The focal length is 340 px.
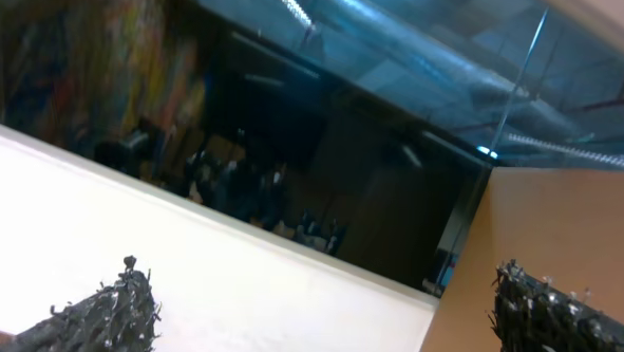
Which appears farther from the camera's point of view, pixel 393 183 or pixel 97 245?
pixel 393 183

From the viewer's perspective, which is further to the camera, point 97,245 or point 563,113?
point 563,113

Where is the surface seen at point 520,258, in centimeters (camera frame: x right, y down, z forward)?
(43.0, 17.0, 69.5)

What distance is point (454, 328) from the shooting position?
2.590 feet

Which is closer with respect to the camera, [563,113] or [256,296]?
[256,296]

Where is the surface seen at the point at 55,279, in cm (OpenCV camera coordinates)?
(-53.7, 21.7, 71.8)

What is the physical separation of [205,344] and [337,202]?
1.736 feet

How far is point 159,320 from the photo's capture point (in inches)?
29.89

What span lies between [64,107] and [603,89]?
3476 millimetres

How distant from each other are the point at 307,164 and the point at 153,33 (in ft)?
2.648

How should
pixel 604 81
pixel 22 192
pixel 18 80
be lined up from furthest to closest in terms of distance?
pixel 604 81 → pixel 18 80 → pixel 22 192

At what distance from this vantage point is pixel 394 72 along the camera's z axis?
7.416ft

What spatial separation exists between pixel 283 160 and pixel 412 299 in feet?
1.794

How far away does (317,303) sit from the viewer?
0.825 metres

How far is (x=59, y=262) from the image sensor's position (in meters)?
0.720

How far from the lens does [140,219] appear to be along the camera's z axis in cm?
74.9

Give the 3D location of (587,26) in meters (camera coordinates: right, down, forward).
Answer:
(0.921, -0.497, 1.119)

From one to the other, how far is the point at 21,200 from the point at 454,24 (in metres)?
2.163

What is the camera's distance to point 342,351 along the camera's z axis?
2.754ft

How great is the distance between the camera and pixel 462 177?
1.067 m

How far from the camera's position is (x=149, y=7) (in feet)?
4.297

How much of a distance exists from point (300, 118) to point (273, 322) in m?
0.597

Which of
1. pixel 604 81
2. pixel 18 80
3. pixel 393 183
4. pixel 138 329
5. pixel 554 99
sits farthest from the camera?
pixel 554 99
